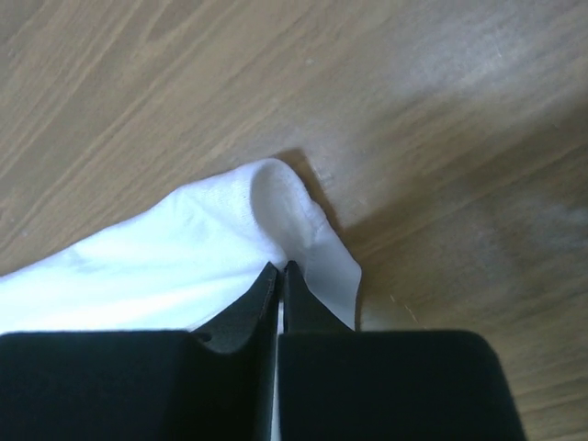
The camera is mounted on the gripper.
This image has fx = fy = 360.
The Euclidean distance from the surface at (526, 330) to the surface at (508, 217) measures 4 centimeters.
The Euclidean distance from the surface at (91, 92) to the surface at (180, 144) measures 5 centimeters.
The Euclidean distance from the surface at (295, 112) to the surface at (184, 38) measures 6 centimeters.
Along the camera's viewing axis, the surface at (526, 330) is 13 centimeters out.
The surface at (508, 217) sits 12 centimeters from the camera.
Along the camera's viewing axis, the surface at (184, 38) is 14 centimeters out.
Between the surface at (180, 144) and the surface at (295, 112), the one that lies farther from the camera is the surface at (180, 144).
